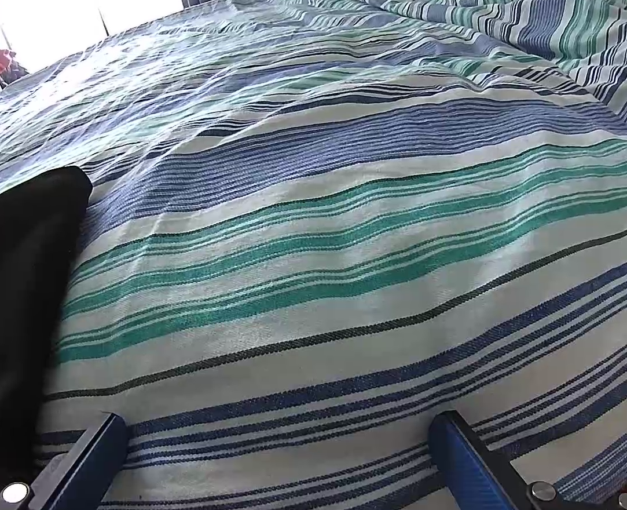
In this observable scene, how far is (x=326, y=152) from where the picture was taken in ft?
0.54

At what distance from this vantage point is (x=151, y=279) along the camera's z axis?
0.12m

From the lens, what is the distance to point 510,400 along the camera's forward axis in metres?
0.08

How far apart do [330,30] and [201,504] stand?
59.5cm

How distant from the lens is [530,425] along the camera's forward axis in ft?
0.26

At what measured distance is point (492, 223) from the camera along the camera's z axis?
0.12 metres

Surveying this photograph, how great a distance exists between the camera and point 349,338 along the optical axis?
0.10 metres

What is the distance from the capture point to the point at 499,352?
92mm

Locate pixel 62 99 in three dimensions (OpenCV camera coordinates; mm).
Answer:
(-433, -303, 481)

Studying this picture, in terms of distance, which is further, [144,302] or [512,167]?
[512,167]

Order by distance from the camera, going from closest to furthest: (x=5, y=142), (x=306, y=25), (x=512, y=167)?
(x=512, y=167) → (x=5, y=142) → (x=306, y=25)

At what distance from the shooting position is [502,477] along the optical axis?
0.06 m

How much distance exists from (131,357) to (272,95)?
0.21 m

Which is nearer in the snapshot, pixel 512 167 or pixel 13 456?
pixel 13 456

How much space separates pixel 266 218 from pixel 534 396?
4.37 inches

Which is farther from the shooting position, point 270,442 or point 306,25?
point 306,25

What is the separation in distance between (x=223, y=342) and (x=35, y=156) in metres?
0.37

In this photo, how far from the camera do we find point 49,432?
0.280ft

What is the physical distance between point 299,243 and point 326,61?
0.954 ft

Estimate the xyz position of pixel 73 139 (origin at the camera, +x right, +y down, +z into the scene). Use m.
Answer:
(-0.244, -0.132, 0.298)

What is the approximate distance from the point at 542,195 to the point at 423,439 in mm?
111

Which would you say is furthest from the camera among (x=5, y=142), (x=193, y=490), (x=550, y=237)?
(x=5, y=142)

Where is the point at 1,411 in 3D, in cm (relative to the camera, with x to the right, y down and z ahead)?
(-10.6, 4.9, 7.7)
